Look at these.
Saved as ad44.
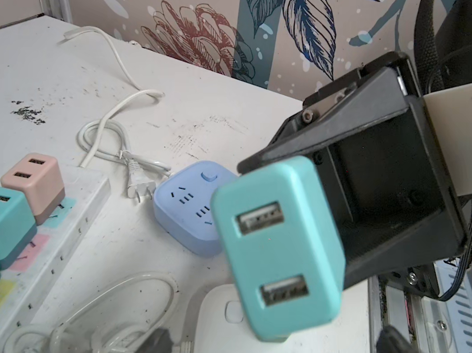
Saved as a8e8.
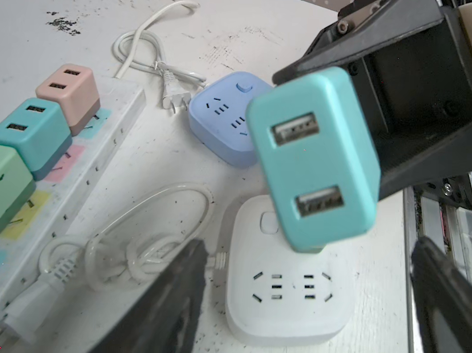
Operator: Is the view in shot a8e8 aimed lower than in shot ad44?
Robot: yes
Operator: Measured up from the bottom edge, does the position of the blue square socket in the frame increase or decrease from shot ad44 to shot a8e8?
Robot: increase
